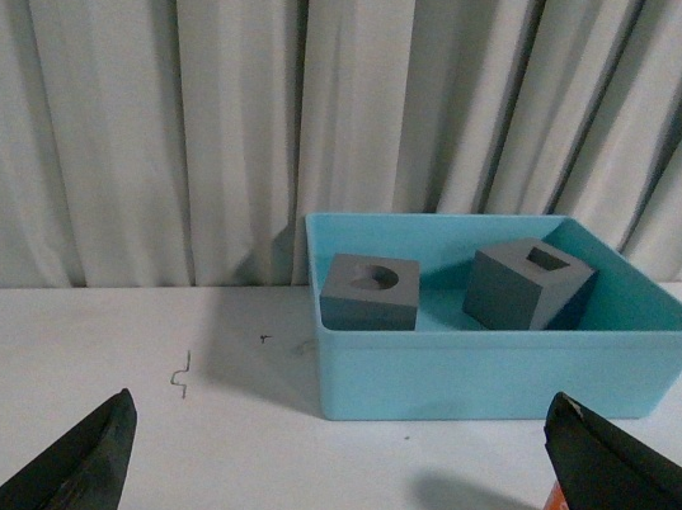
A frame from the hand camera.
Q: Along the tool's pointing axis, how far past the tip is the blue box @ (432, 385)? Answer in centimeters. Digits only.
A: 24.5
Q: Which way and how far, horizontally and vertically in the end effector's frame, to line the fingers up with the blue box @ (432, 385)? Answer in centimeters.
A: 11.3 right and 20.5 down
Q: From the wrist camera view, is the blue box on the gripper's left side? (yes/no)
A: no
